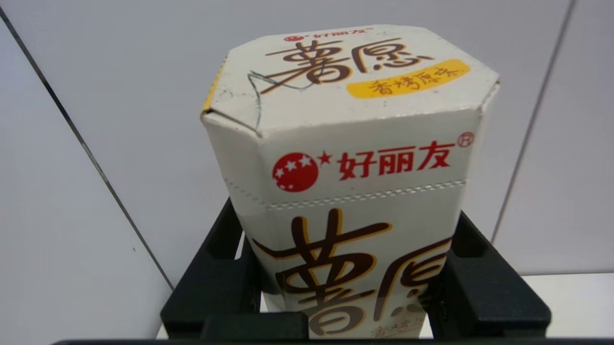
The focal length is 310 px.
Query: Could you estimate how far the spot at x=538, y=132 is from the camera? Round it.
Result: Looks like 26 centimetres.
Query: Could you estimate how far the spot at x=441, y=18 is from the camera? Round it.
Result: Looks like 21 centimetres.
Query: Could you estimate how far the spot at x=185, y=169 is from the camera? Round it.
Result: Looks like 31 centimetres.
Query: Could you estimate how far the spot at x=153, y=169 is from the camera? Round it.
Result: Looks like 31 centimetres.
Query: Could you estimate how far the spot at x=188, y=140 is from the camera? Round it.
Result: Looks like 29 centimetres.
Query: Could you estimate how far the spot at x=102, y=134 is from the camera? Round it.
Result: Looks like 29 centimetres.
